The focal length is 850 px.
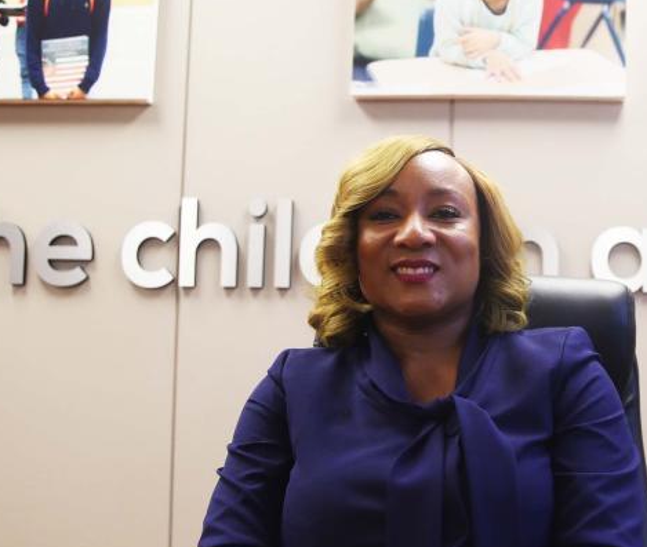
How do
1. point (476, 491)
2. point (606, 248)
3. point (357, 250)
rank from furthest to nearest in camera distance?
point (606, 248)
point (357, 250)
point (476, 491)

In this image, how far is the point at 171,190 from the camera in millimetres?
2367

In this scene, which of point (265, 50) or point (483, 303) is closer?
point (483, 303)

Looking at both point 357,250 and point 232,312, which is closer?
point 357,250

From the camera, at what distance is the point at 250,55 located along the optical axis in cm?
237

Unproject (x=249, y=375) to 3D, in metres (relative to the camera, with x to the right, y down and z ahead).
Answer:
(-0.19, 0.27, 2.28)

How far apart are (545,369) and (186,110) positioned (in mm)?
1418

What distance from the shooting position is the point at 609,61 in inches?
85.6

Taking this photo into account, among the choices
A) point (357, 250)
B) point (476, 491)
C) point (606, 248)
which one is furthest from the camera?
point (606, 248)

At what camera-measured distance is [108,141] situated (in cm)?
241

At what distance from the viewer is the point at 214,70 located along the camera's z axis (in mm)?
2376

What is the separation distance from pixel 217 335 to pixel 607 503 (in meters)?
1.31

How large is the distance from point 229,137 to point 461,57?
2.17 feet

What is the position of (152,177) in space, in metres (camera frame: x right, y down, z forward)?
(-0.46, -0.26, 2.38)

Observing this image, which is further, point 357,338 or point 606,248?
point 606,248

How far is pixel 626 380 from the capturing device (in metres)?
1.46

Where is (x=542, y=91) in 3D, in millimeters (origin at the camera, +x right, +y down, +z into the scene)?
(578, -479, 2181)

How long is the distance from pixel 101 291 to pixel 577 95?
4.52ft

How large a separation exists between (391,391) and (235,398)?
3.33 feet

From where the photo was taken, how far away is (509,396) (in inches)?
51.5

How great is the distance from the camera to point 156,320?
2337 mm

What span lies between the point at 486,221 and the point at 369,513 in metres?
0.56

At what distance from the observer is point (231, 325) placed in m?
2.31
